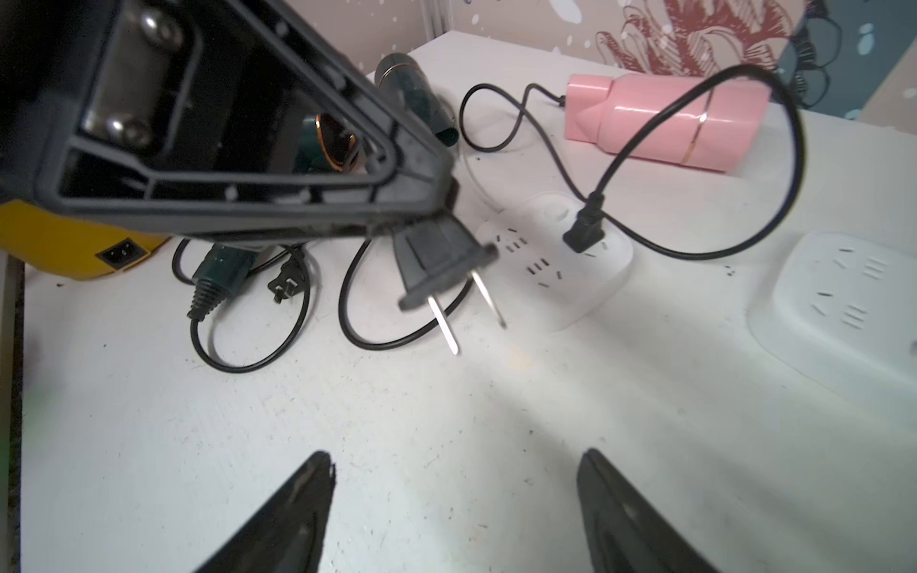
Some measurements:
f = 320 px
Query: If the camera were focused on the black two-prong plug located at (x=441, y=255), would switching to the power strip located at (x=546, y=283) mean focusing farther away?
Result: yes
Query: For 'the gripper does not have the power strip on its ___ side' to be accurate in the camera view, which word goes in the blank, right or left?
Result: left
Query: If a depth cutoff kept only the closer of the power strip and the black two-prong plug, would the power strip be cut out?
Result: yes
